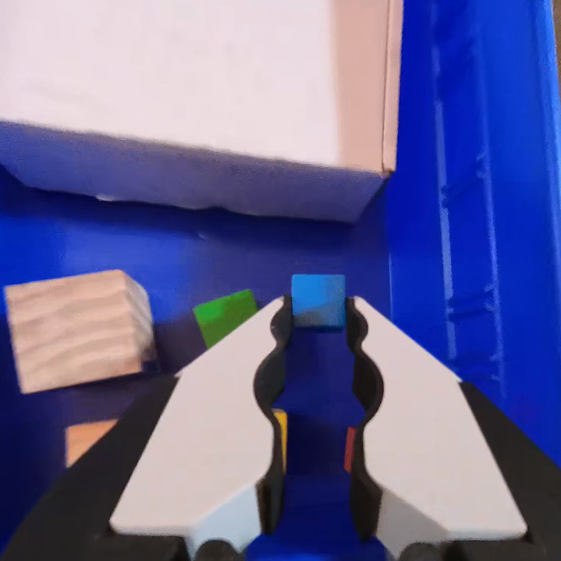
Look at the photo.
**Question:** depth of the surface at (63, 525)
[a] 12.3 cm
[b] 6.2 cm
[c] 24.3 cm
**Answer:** b

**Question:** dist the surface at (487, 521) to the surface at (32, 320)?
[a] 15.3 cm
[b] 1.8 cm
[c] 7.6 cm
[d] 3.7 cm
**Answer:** a

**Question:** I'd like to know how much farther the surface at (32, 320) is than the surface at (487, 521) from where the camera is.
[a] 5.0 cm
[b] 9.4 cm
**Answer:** b

